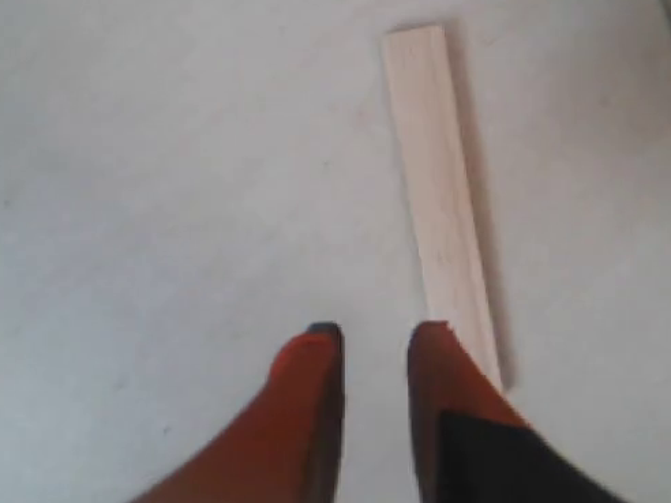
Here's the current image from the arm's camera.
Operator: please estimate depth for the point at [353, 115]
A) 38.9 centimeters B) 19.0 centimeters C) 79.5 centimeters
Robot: B)
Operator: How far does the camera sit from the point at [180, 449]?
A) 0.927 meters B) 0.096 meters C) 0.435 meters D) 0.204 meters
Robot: D)
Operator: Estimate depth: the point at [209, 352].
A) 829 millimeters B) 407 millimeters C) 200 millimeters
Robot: C)
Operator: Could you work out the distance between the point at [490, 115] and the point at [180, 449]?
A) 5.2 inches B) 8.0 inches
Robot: A)
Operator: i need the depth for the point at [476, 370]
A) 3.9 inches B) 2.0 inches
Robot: A)
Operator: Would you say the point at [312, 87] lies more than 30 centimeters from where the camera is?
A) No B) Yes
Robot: A)
